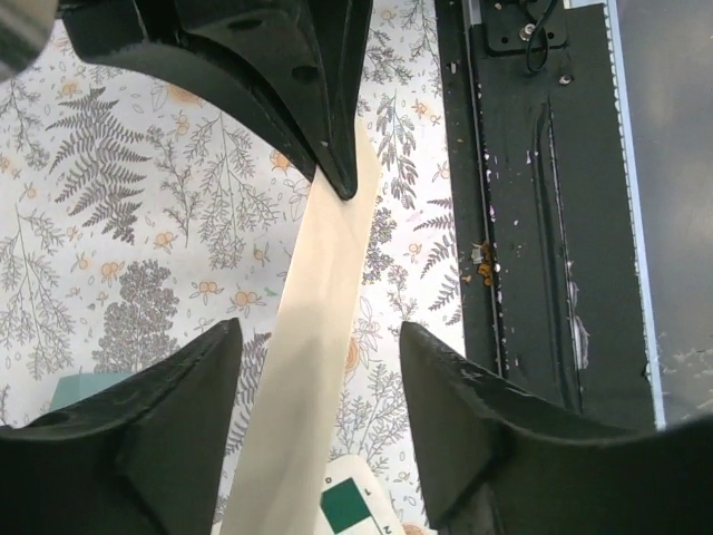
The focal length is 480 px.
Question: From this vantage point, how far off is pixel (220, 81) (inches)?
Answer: 5.2 inches

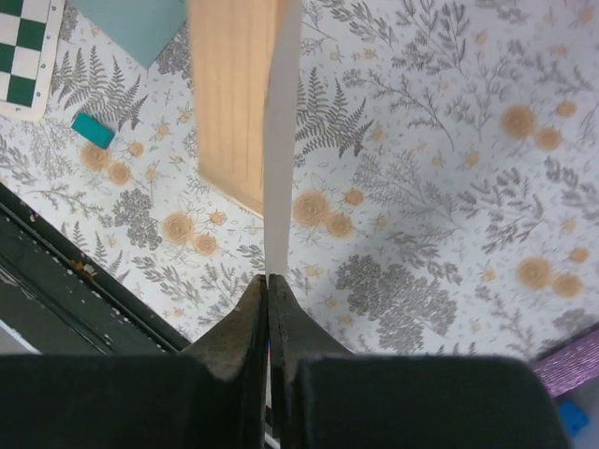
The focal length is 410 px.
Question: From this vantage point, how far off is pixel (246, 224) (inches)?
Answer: 20.2 inches

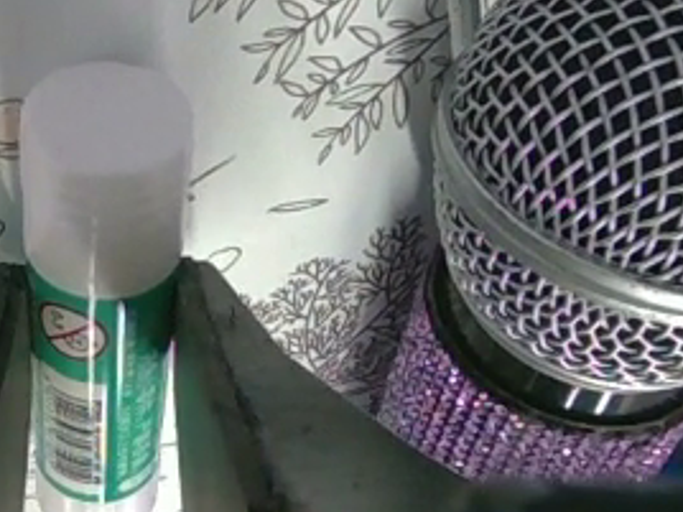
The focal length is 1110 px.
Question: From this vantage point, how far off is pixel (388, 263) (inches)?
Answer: 7.0 inches

